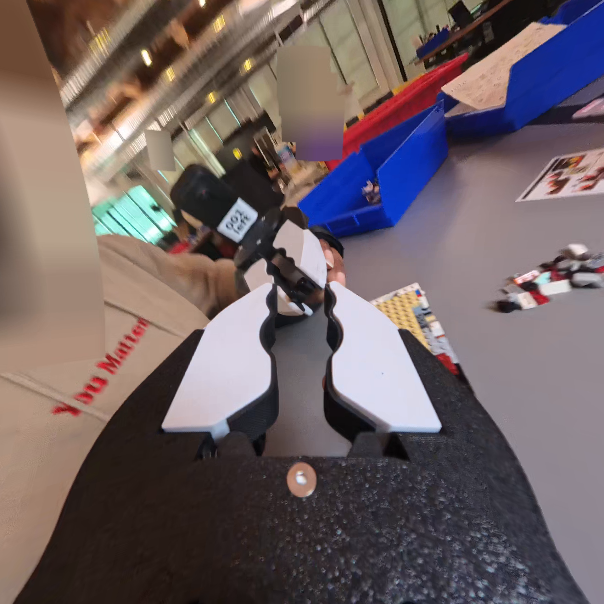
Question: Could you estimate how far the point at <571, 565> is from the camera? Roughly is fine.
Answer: 12 centimetres

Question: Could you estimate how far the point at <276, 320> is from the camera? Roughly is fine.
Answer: 40 centimetres

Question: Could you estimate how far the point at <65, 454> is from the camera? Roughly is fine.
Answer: 19 centimetres

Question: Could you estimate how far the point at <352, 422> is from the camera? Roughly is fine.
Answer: 7 centimetres

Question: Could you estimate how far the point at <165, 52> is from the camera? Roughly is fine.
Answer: 406 centimetres

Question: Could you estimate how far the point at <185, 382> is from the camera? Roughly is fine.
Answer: 7 centimetres

